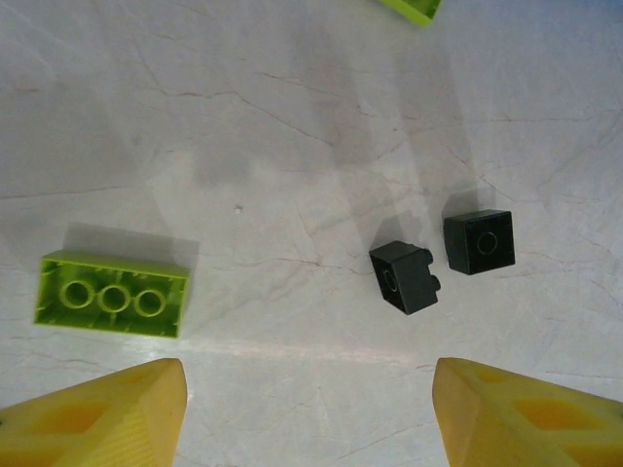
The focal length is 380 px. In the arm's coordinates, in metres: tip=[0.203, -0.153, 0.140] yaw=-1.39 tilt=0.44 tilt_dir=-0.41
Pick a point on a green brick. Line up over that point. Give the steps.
Green brick: at (88, 291)
Where the gripper would land: (250, 279)
Error right in the image ≈ -0.080 m
Error up in the image ≈ 0.000 m
Image right, in the arm's axes = (cos(yaw), sin(yaw)) = (cos(-1.39), sin(-1.39)) = (0.180, -0.984)
Image up, in the arm's axes = (-sin(yaw), cos(yaw)) = (0.984, 0.180)
Move = error right * image right + error up * image up = -0.080 * (0.180, -0.984) + 0.000 * (0.984, 0.180) = (-0.014, 0.079) m
Target = tip + move = (0.203, -0.153) + (-0.014, 0.079) = (0.189, -0.074) m
Length of the move = sqrt((-0.014)^2 + 0.079^2) = 0.080 m
Already lined up (within 0.02 m)? 0.080 >= 0.02, so no
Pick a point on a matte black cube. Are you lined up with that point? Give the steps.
Matte black cube: at (407, 284)
Where the gripper would land: (250, 279)
Error right in the image ≈ 0.076 m
Error up in the image ≈ -0.001 m
Image right, in the arm's axes = (cos(yaw), sin(yaw)) = (cos(-1.39), sin(-1.39)) = (0.180, -0.984)
Image up, in the arm's axes = (-sin(yaw), cos(yaw)) = (0.984, 0.180)
Move = error right * image right + error up * image up = 0.076 * (0.180, -0.984) + (-0.001) * (0.984, 0.180) = (0.013, -0.075) m
Target = tip + move = (0.203, -0.153) + (0.013, -0.075) = (0.216, -0.228) m
Length of the move = sqrt(0.013^2 + (-0.075)^2) = 0.076 m
Lined up (within 0.02 m)? 0.076 >= 0.02, so no
